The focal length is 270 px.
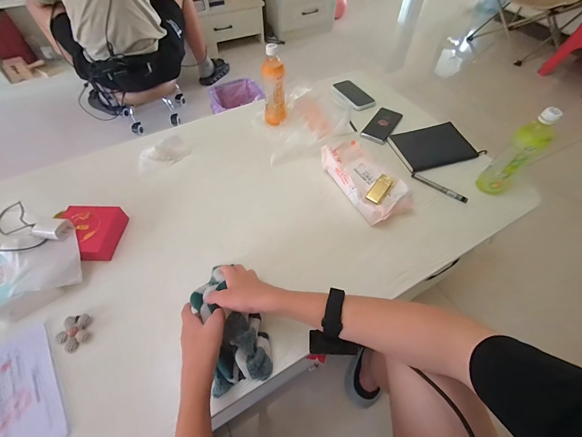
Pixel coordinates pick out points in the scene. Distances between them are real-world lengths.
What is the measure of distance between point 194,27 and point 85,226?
53.69 inches

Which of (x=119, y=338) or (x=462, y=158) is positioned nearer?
(x=119, y=338)

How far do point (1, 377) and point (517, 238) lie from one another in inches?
71.53

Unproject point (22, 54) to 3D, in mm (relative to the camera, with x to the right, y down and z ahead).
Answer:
(-1518, -928, 1549)

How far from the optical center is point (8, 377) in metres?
0.457

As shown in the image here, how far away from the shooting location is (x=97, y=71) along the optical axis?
114.7cm

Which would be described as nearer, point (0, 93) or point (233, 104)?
point (233, 104)

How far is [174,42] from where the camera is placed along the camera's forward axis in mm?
1286

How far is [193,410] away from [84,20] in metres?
1.390

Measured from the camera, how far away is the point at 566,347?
4.194ft

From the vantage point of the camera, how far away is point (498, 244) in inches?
53.81

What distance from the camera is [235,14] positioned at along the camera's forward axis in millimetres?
1762

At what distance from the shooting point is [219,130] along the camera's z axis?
82.5 centimetres

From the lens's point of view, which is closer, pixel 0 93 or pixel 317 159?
pixel 317 159

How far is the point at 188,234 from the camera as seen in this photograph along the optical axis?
2.258 ft

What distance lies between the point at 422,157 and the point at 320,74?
1525mm

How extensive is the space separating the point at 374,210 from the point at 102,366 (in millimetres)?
603

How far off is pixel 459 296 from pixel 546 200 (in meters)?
0.599

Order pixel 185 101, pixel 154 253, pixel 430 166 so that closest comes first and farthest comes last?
pixel 154 253 < pixel 430 166 < pixel 185 101

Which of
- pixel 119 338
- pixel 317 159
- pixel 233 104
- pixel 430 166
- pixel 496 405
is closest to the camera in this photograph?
pixel 496 405

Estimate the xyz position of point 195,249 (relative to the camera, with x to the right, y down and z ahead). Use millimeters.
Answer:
(-237, 78, 682)

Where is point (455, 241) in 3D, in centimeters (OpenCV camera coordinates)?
(39.7, 5.5, 66.1)

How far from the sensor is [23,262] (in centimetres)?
51.5
